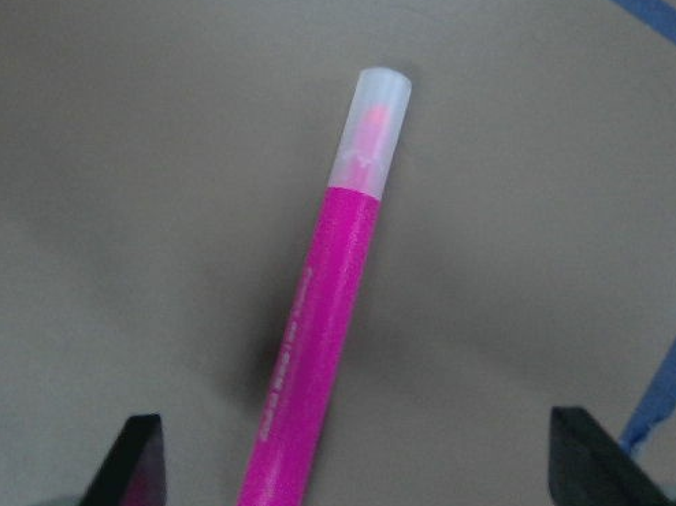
Prompt: What is the pink pen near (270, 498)'s position relative to the fingertips, in the tool frame, in cm? Digits only. Positive means right and up and forward.
Response: -2.1, -1.9, 0.0

